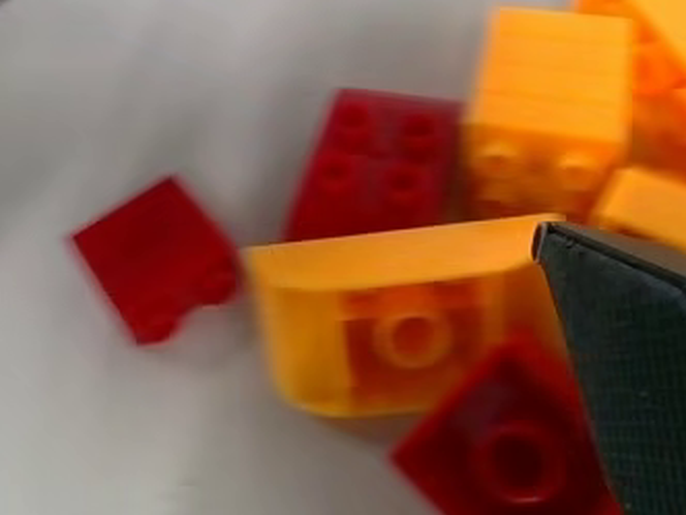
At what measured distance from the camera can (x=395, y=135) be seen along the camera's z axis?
0.607 ft

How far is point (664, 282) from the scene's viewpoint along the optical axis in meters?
0.082

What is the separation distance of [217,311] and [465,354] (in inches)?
2.35

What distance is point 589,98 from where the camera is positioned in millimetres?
173

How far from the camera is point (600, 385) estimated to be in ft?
0.315

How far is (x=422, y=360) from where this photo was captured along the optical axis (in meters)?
0.155

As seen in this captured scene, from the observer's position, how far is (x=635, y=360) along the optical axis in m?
0.087

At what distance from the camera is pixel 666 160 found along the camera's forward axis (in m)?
0.184

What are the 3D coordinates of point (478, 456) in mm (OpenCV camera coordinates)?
(21, 31, 137)

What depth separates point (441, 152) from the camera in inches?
7.12

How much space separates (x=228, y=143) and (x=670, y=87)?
0.103m

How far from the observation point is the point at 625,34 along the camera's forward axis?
0.183 meters

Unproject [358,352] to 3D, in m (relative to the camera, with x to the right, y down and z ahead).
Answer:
(0.002, 0.018, 0.160)

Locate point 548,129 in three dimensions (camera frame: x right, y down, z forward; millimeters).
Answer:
(41, -26, 169)

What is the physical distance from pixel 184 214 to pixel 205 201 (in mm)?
22

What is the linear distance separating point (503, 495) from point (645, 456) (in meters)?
0.052
